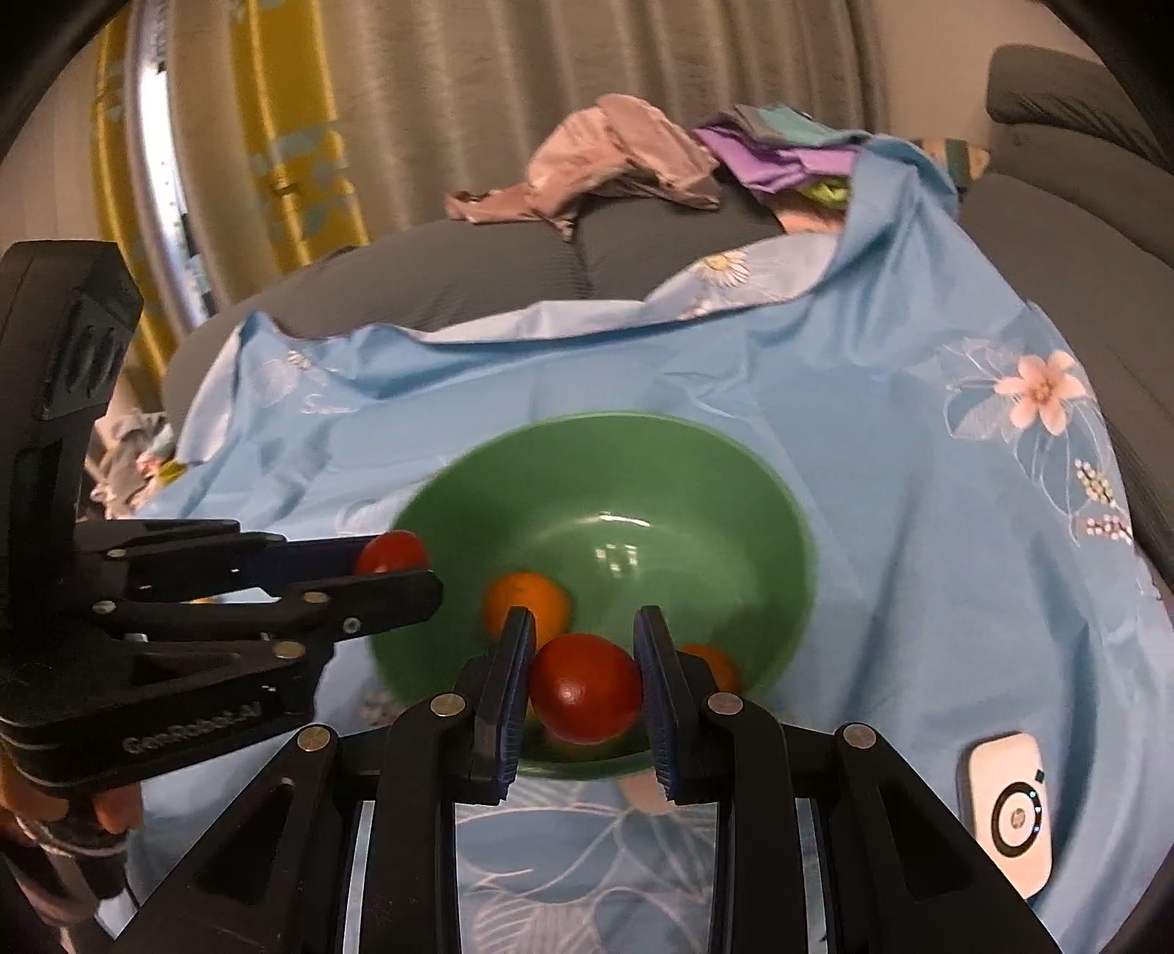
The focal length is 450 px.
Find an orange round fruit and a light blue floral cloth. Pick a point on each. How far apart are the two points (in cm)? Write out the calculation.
Orange round fruit: pixel (532, 591), depth ≈ 23.1 cm
Light blue floral cloth: pixel (927, 415), depth ≈ 35.4 cm
Offset across the image ≈ 39.5 cm
Depth offset = 35.4 - 23.1 = 12.3 cm
Straight-line distance = √(offset across the image² + depth offset²) = √(39.5² + 12.3²) = 41.4 cm
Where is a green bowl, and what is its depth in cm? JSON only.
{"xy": [633, 511], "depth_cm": 28.6}
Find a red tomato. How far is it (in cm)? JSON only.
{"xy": [585, 684], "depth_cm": 10.1}
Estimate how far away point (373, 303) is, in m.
0.510
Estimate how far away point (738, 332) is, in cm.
42.4
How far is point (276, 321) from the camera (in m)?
0.493
